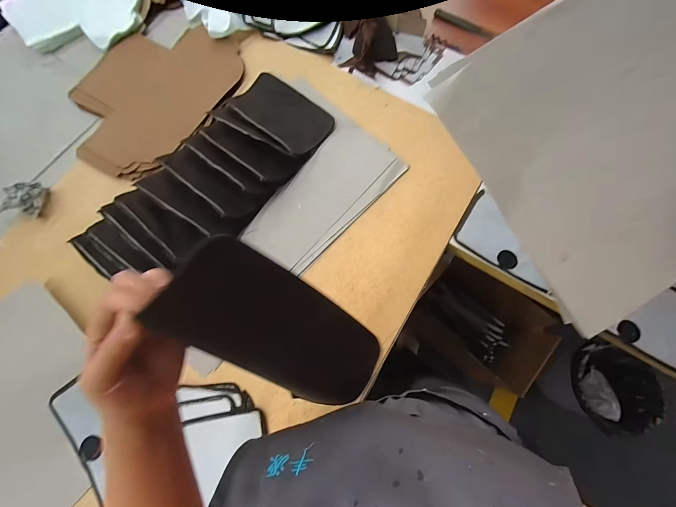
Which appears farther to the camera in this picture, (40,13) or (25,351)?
(40,13)

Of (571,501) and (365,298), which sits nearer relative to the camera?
(571,501)

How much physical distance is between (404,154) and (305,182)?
22.5 centimetres

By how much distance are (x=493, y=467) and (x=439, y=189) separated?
0.511 metres

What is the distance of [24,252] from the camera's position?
0.573 meters

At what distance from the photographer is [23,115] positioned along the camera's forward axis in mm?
624

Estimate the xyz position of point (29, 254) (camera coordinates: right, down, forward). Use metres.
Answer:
(-0.610, 0.001, 0.578)

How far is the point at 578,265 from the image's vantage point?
36.2cm

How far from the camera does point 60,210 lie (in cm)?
62.8

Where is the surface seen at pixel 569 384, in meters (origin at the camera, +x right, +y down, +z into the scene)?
(0.723, 0.407, 0.913)

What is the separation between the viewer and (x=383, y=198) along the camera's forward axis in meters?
0.619

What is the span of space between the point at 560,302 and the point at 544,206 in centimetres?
12.1

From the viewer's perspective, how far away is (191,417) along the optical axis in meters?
0.461

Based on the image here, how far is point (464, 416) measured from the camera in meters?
0.394

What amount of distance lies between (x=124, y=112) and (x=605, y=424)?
5.039ft

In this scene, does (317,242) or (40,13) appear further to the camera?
(40,13)

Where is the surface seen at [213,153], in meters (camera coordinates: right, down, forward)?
(-0.253, -0.204, 0.595)

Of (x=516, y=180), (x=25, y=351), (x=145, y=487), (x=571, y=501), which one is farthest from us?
(x=25, y=351)

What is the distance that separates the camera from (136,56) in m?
0.679

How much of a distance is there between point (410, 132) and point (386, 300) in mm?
379

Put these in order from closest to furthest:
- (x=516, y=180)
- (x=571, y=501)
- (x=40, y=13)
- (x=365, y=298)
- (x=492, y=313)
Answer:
(x=571, y=501) < (x=516, y=180) < (x=365, y=298) < (x=40, y=13) < (x=492, y=313)

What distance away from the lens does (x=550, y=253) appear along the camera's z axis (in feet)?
1.192

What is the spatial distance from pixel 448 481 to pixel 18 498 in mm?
976
